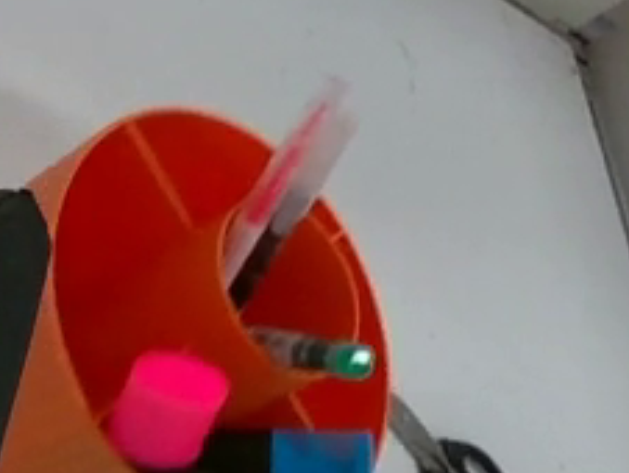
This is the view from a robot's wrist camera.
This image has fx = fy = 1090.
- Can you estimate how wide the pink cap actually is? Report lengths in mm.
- That'd be about 25 mm.
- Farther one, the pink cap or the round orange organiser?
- The farther one is the round orange organiser.
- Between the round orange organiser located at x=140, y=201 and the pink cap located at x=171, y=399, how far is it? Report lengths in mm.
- I get 132 mm.
